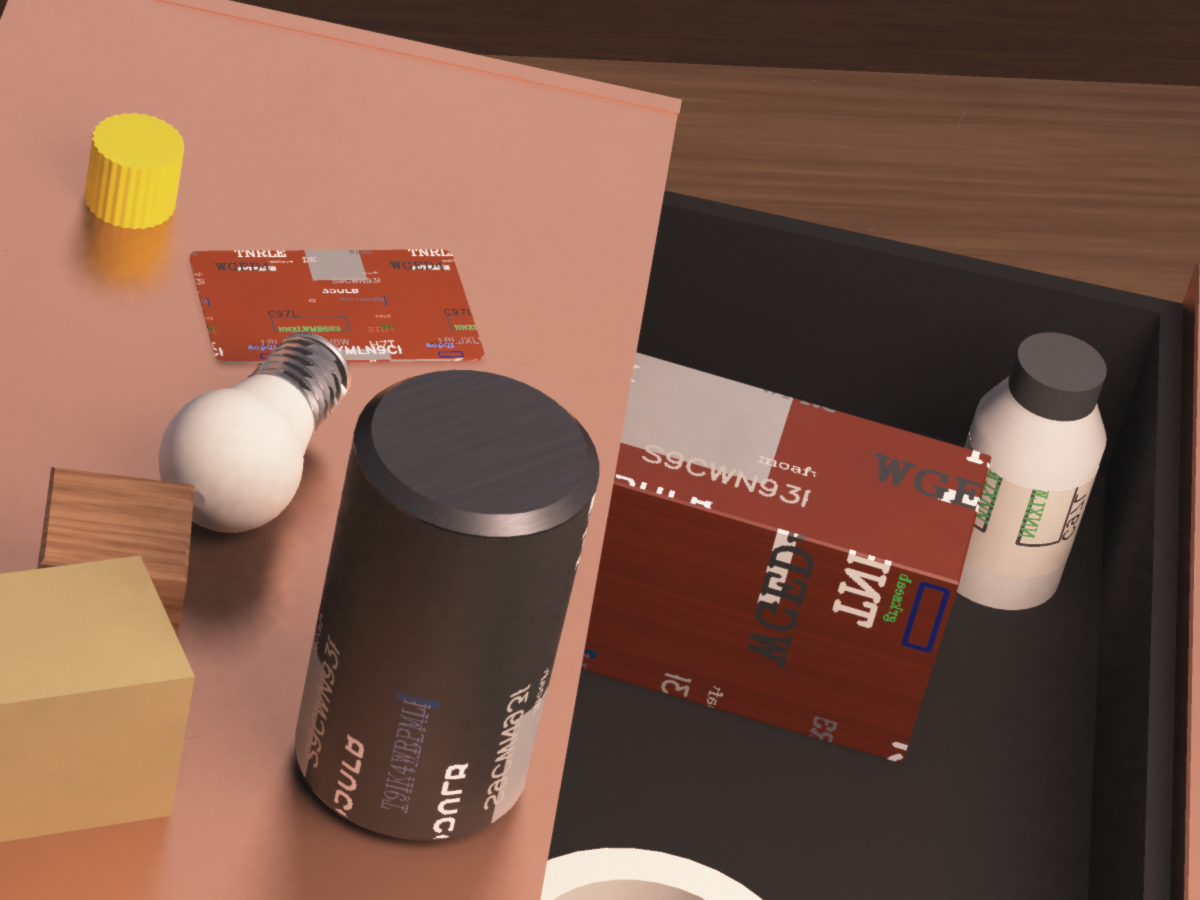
Q1. Which is the more faraway one, the can at pixel column 444, row 603 or the bottle at pixel column 1034, row 470? Reply in plain English.
A1. The bottle is farther.

Q2. Which of the spot at column 668, row 325 and the spot at column 330, row 658 is at the greater distance from the camera? Reply in plain English.
A2. The spot at column 668, row 325 is deeper.

Q3. Guess how far the card at pixel column 336, row 303 is from the lens. Reply in plain English.
A3. I'd estimate 1.41 m.

Q4. Looking at this photo, what's the depth of the box at pixel column 779, row 557? Reply in plain English.
A4. Estimated at 1.41 m.

Q5. How far away does the spot at column 272, row 477 sit from the point where this was shot? Reply in plain English.
A5. Roughly 1.30 m.

Q6. What's the distance to the spot at column 867, row 260 from the camera position? Reply in plain English.
A6. Depth: 1.54 m.

